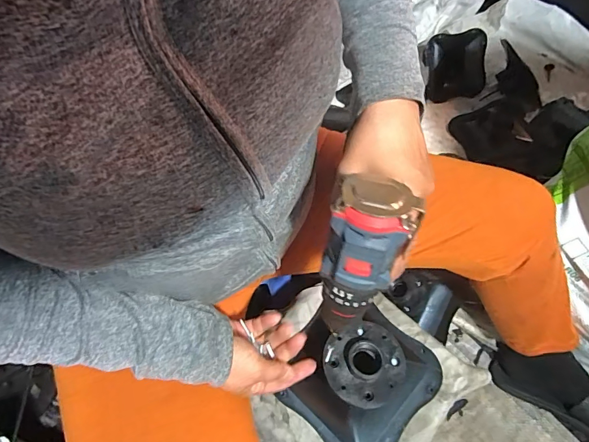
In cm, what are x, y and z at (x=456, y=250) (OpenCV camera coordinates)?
(20.6, 3.8, 49.9)

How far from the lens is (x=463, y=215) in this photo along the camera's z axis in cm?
48.7

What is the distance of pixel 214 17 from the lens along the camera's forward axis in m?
0.185

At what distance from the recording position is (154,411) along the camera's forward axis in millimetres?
353

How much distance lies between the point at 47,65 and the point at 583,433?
0.937 m

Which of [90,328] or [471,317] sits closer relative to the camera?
[90,328]

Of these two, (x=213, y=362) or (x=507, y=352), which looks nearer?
(x=213, y=362)

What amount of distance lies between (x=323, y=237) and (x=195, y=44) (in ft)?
1.226

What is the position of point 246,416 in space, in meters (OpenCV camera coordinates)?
(-0.051, 0.211, 0.422)

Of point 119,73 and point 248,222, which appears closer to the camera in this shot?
point 119,73

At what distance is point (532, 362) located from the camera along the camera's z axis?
0.749 m

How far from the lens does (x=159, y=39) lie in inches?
7.11

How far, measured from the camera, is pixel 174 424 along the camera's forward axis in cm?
35.5

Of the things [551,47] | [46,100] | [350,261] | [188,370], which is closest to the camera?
[46,100]

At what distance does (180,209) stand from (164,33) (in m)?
0.088

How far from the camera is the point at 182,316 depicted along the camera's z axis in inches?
13.82

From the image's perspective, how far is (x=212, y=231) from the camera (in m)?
0.304

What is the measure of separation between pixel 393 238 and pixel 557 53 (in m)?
1.322

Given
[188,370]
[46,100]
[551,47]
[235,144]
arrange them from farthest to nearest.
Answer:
[551,47] > [188,370] > [235,144] > [46,100]

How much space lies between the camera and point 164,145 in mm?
191

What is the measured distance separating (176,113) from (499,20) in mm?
1436

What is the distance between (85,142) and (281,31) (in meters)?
0.115

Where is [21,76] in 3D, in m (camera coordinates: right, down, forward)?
(-0.097, -0.051, 0.137)
